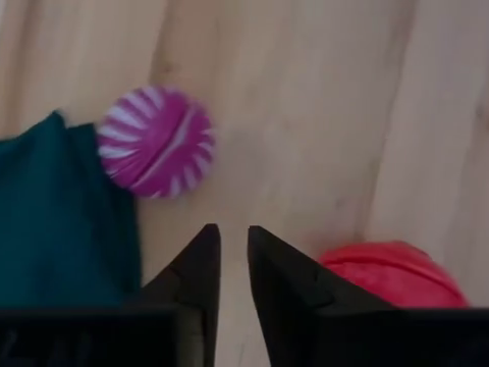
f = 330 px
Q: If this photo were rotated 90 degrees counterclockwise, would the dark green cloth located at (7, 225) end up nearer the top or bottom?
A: bottom
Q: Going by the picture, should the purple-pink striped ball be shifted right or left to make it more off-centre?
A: left
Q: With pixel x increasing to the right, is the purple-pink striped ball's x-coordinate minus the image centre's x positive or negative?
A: negative
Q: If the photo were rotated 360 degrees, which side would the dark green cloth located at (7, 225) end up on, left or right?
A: left
